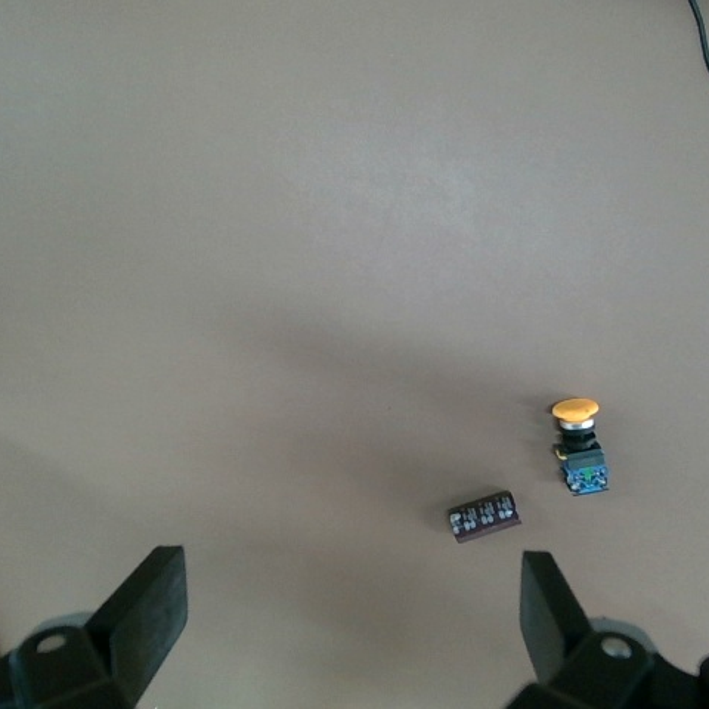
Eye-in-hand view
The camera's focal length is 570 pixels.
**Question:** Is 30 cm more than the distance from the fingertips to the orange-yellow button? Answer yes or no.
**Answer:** no

